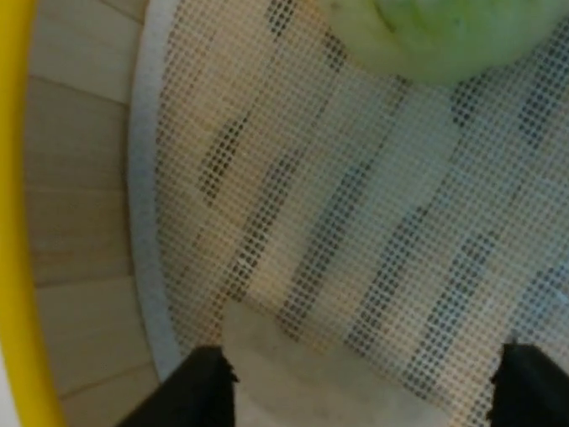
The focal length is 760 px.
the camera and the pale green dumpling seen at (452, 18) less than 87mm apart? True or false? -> False
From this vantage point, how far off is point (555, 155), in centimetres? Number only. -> 13.8
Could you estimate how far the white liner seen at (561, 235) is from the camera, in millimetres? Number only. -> 137
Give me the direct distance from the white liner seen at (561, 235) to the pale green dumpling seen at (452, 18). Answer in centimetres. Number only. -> 4.5
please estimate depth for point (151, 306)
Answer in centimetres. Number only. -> 15.6
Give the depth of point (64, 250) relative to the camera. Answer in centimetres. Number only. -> 13.8
